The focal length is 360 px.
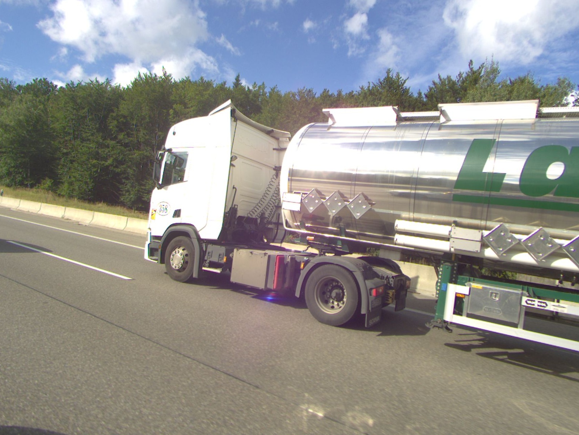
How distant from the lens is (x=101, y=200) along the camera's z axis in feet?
211

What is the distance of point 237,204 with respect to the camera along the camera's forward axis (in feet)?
23.4

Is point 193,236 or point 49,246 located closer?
point 193,236

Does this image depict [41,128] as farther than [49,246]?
Yes

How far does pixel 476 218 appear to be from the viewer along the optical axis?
5.06 metres

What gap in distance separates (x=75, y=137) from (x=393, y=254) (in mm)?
75023

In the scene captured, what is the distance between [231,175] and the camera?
7.24m

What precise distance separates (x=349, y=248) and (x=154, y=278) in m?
4.33

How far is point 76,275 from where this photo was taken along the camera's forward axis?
23.3 feet

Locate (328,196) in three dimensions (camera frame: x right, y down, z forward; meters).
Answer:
(0.67, -0.34, 6.06)

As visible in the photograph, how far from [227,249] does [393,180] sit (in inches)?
135

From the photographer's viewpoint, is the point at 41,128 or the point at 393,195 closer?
the point at 393,195

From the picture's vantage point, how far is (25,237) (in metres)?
12.3

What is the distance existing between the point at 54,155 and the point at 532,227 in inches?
3099

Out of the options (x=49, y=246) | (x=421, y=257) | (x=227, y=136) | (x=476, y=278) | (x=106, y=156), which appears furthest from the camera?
(x=106, y=156)

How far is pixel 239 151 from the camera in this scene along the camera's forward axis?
7247 millimetres

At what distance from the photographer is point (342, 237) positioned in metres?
6.33

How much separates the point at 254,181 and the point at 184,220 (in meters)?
2.41

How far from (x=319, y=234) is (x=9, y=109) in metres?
78.8

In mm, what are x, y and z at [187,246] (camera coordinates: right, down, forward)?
(-2201, 606, 7708)

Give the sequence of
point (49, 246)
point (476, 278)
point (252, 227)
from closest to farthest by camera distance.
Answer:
point (476, 278) → point (252, 227) → point (49, 246)

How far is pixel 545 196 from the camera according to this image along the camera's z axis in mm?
4711

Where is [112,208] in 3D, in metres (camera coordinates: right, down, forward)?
(-28.36, -1.35, 57.56)
